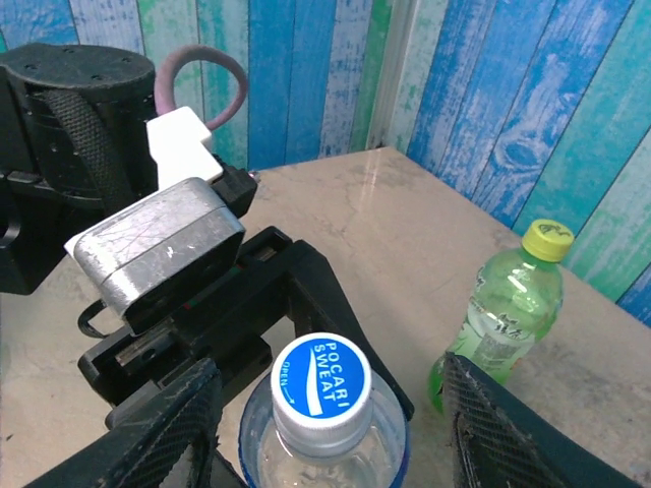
Q: From the camera's perspective, does the yellow-green cap at (547, 239) sit right or left of the hand?
A: right
Q: Should the gripper move right or left so that it ends up closer to the green bottle?
A: right
